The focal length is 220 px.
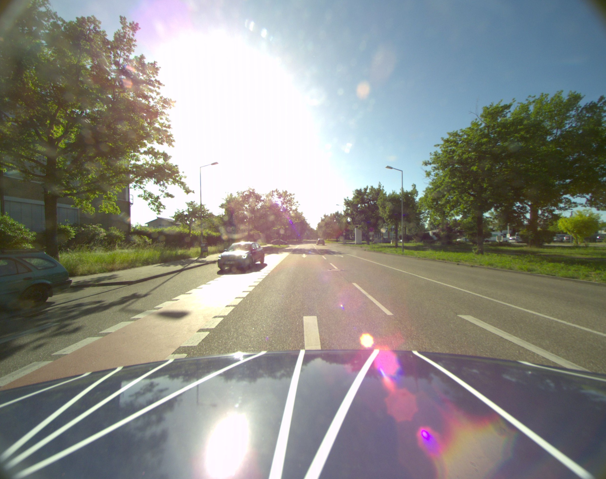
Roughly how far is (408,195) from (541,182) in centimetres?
1533

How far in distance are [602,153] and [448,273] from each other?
48.0ft

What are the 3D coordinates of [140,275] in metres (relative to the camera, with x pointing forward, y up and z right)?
(10.53, -1.73, -7.85)

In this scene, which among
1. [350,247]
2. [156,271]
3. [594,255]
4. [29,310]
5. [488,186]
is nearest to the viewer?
[29,310]

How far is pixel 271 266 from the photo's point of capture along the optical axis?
13.3 metres

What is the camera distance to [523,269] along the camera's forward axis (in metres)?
9.97

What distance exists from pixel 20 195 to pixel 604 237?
41.4 metres

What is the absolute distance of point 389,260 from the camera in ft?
53.7

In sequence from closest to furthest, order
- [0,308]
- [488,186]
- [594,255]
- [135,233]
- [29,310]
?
[0,308] → [29,310] → [488,186] → [594,255] → [135,233]

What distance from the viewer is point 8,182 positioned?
1496 cm

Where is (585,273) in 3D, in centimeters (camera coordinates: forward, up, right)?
(840, -132, 1085)

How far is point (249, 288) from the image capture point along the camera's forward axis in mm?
7619

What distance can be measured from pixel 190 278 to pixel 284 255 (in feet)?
37.5

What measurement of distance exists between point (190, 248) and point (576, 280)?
1072 inches

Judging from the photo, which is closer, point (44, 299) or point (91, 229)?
point (44, 299)

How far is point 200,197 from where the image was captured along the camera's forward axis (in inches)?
783

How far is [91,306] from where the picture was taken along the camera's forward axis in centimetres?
605

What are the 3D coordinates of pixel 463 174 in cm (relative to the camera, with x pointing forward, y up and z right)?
(1324, 395, 969)

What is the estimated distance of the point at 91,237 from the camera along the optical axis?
1744cm

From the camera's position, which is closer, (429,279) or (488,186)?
(429,279)

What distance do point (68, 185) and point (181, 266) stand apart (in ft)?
21.2

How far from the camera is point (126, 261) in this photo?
12.5 meters

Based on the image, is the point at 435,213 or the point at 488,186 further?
the point at 435,213
